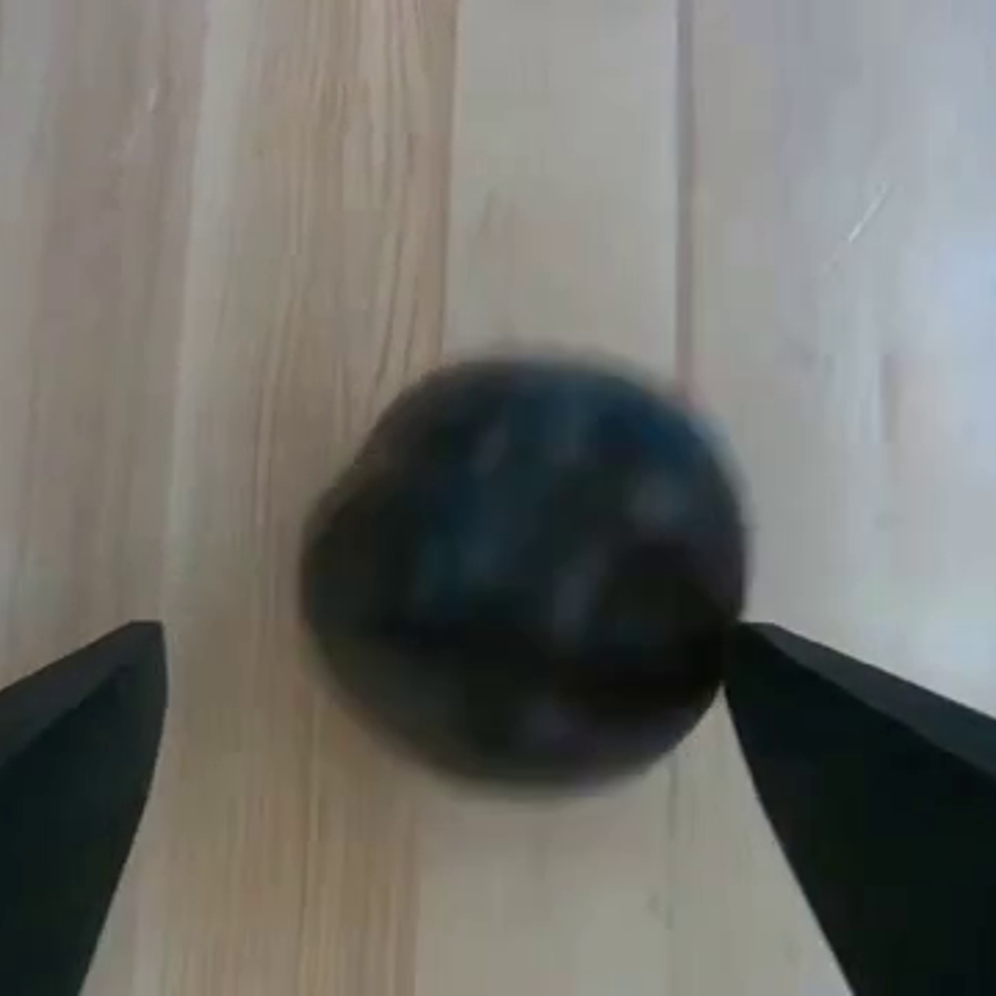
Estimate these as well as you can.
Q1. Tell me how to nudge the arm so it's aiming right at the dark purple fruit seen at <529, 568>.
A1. 0.7 cm right and 1.4 cm up to line up with the dark purple fruit seen at <529, 568>.

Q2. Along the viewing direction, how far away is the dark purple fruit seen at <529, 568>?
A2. 10.2 cm from the camera.

